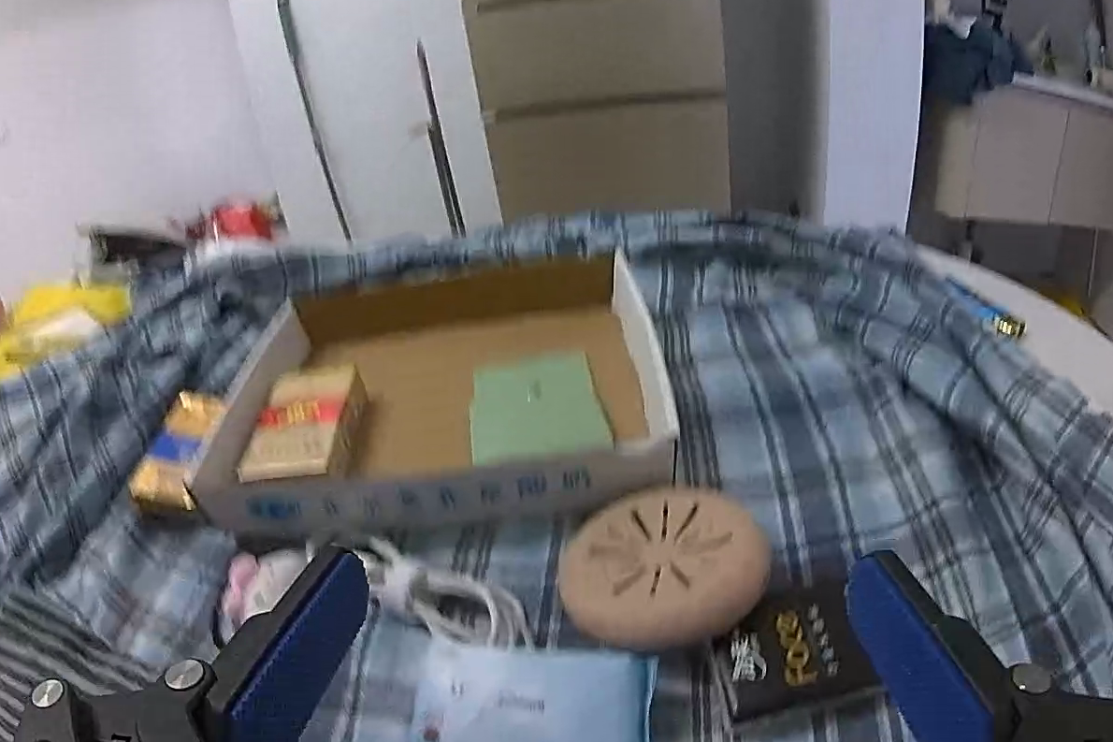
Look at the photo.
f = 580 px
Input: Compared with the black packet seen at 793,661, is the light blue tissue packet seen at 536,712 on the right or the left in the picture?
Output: Left.
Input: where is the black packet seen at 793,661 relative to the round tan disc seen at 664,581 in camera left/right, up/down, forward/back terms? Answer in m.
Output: Right 0.043 meters, down 0.024 meters, back 0.023 meters.
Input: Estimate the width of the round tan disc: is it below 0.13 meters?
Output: Yes.
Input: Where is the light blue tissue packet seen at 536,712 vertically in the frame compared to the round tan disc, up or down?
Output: Down.
